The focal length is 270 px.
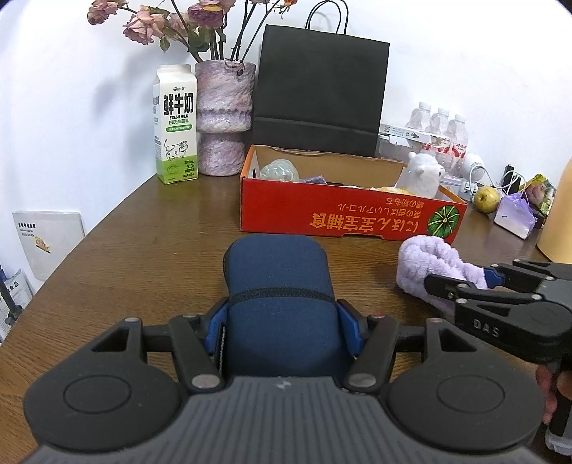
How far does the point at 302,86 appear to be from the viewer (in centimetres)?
45.1

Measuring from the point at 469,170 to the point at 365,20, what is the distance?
470 millimetres

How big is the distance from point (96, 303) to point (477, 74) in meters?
0.94

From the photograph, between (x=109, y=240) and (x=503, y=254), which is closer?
(x=109, y=240)

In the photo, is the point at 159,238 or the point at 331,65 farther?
the point at 331,65

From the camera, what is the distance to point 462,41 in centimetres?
45.4

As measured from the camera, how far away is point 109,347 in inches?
2.88

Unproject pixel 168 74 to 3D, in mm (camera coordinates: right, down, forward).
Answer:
(-212, -300, 387)

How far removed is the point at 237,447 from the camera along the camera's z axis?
0.123 ft

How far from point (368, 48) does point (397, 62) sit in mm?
167

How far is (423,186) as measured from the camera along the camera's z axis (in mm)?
348

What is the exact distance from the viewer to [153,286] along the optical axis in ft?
0.75

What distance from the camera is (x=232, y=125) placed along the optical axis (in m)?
0.47

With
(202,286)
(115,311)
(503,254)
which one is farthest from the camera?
(503,254)

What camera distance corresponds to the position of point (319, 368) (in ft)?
0.35

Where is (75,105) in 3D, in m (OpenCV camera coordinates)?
(-0.582, -0.368, 0.499)

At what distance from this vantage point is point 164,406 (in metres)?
0.05

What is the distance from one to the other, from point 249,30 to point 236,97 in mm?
207

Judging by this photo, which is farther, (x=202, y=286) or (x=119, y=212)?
(x=119, y=212)

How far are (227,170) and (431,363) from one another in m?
0.52

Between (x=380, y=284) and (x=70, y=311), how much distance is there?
1.015ft

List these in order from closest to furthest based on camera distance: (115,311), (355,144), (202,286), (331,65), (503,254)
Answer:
1. (115,311)
2. (202,286)
3. (503,254)
4. (331,65)
5. (355,144)

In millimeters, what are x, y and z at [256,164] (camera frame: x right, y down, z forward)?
(-52, -133, 467)
